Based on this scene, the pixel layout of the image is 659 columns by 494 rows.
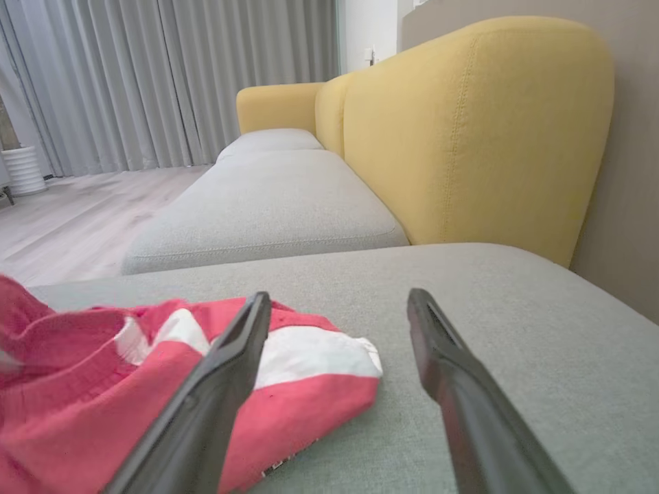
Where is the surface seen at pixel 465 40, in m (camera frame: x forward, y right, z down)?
(0.557, 0.217, -0.329)

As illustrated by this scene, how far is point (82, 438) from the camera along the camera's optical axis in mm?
154

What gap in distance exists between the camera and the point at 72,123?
332.0 centimetres

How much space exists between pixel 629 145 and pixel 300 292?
62.4 centimetres

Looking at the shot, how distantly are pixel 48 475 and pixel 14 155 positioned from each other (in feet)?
11.565

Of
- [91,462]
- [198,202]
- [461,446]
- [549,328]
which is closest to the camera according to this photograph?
[461,446]

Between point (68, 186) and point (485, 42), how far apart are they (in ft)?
11.392

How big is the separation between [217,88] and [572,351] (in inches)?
148.08

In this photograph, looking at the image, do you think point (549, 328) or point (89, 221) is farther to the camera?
point (89, 221)

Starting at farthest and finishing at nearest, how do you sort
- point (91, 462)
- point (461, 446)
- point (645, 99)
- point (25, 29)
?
point (25, 29) > point (645, 99) > point (91, 462) > point (461, 446)

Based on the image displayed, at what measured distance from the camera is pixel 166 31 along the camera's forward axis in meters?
3.188

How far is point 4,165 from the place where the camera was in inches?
96.02

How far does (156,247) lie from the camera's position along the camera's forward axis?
2.056ft

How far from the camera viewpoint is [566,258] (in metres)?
0.662

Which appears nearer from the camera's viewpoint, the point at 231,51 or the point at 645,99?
the point at 645,99

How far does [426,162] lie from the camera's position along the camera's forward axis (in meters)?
0.638

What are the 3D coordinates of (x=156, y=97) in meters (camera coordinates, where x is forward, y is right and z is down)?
(3.354, -1.658, -1.437)

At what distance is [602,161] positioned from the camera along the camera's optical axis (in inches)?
24.32

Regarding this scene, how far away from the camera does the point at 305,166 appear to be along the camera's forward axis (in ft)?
3.803

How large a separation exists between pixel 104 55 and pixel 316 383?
4.047 metres

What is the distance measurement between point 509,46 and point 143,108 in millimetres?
3679

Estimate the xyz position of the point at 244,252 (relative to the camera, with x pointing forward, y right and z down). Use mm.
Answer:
(622, -155, 11)

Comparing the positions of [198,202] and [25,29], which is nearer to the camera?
[198,202]
